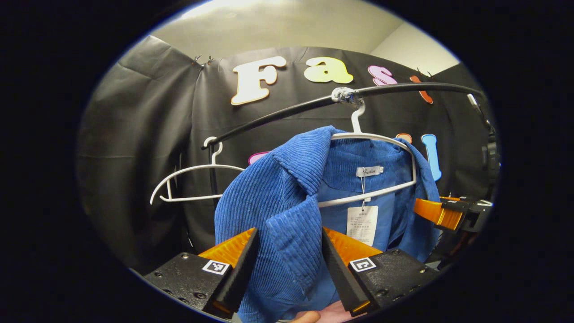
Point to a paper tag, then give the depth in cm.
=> (x=363, y=224), 19 cm
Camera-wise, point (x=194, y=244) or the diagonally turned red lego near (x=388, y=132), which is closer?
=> This image doesn't seem to have a diagonally turned red lego in it.
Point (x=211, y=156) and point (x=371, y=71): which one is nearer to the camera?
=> point (x=211, y=156)
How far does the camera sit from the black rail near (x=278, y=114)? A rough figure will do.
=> 25 cm
